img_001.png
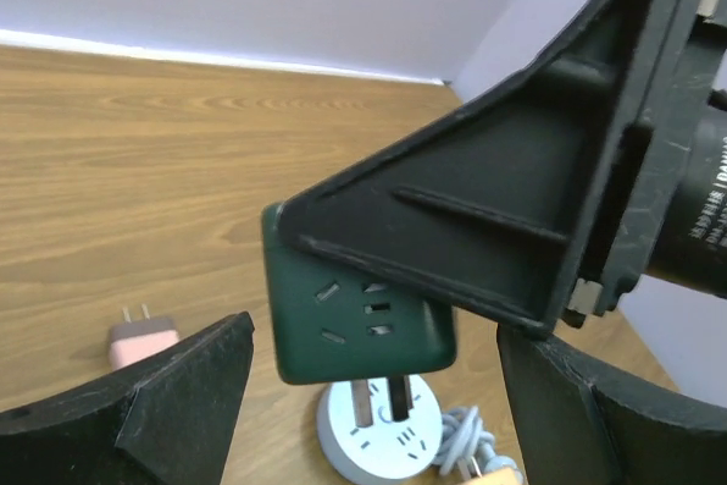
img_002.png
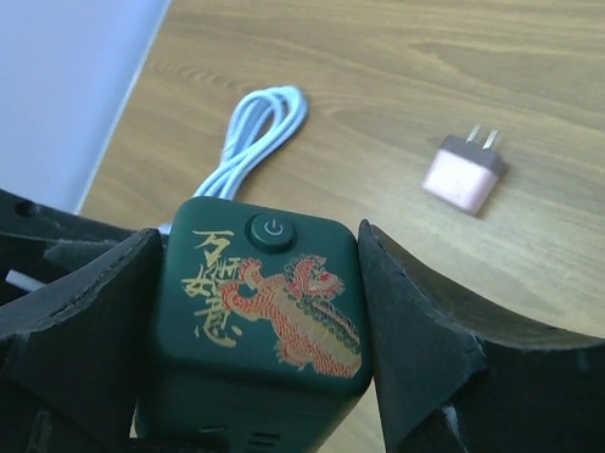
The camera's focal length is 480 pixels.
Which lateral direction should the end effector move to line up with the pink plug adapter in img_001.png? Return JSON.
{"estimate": "left"}
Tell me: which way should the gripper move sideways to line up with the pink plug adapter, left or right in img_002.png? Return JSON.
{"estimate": "right"}
